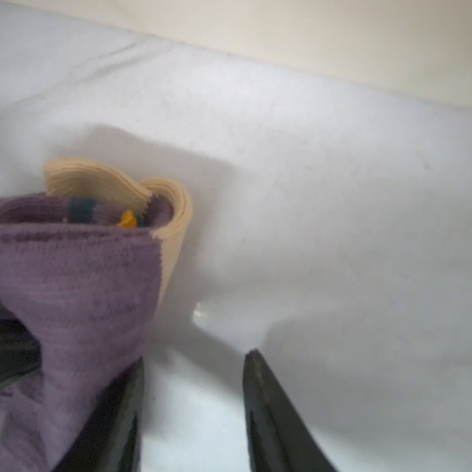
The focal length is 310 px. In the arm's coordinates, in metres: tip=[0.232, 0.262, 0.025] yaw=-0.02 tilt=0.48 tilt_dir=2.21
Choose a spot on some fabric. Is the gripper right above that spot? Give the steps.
Fabric: at (44, 260)
Spot straight below the gripper: (200, 345)
Offset right in the image ≈ -0.027 m
Offset up in the image ≈ 0.037 m
Image right, in the arm's axes = (cos(yaw), sin(yaw)) = (cos(-0.02), sin(-0.02)) = (1.000, -0.020)
Image up, in the arm's axes = (-sin(yaw), cos(yaw)) = (0.020, 1.000)
Move = offset right × image right + offset up × image up = -0.027 × (1.000, -0.020) + 0.037 × (0.020, 1.000) = (-0.026, 0.038) m
Goal = tip + move = (0.232, 0.262) + (-0.026, 0.038) = (0.206, 0.300) m
Length of the move = √((-0.026)² + 0.038²) = 0.046 m
Lined up (within 0.02 m)? 0.046 ≥ 0.02, so no
